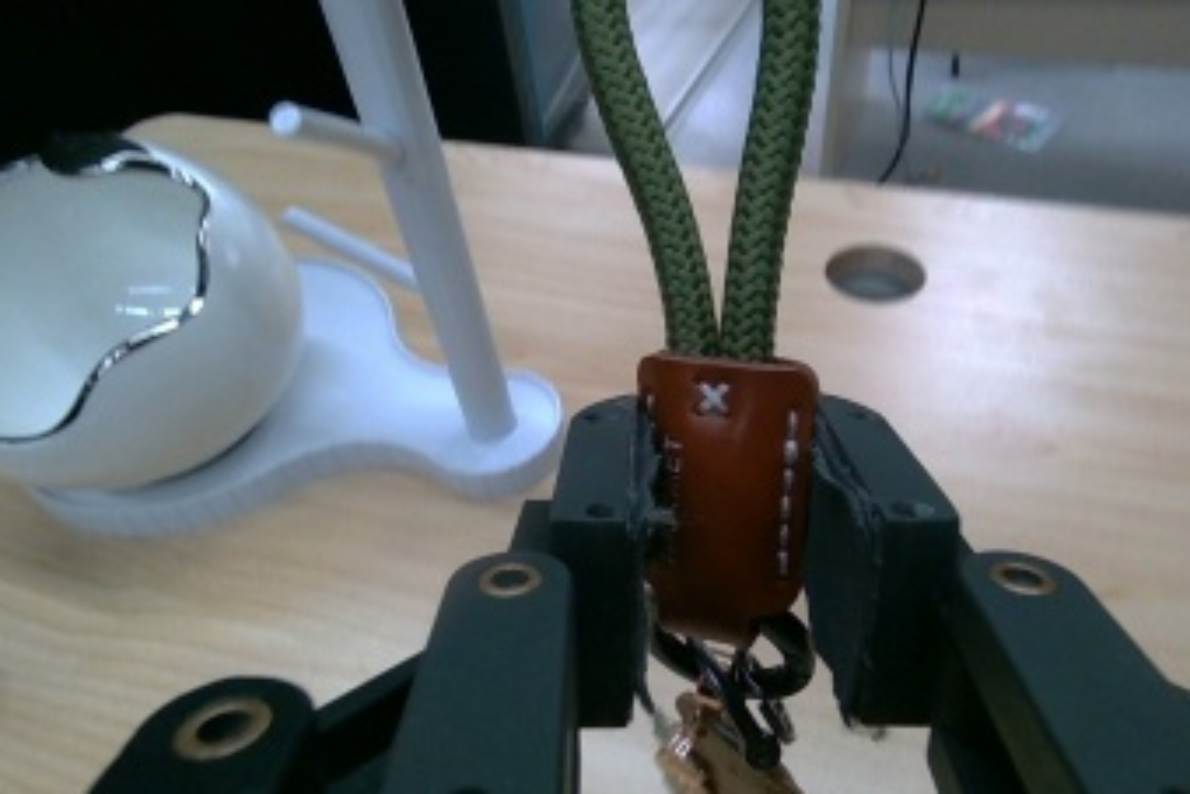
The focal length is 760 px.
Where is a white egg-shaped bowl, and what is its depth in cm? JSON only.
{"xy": [113, 288], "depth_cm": 31.5}
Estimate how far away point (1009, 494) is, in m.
0.284
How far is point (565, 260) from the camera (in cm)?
40.6
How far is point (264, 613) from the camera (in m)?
0.269
